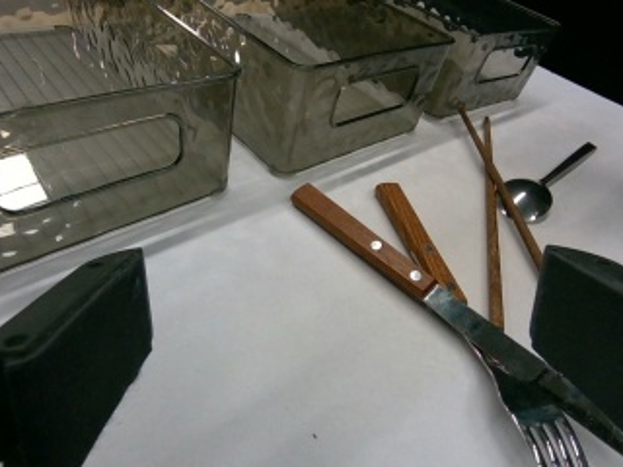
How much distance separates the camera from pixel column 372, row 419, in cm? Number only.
17.3
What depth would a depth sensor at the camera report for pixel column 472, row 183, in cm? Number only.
31.8
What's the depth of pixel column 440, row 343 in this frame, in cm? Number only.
20.7
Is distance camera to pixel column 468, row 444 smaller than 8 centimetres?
Nope
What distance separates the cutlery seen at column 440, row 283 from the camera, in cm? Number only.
22.3
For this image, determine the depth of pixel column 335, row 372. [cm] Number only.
18.5
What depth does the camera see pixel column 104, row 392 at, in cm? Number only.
7.0
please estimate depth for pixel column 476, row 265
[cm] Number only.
25.3
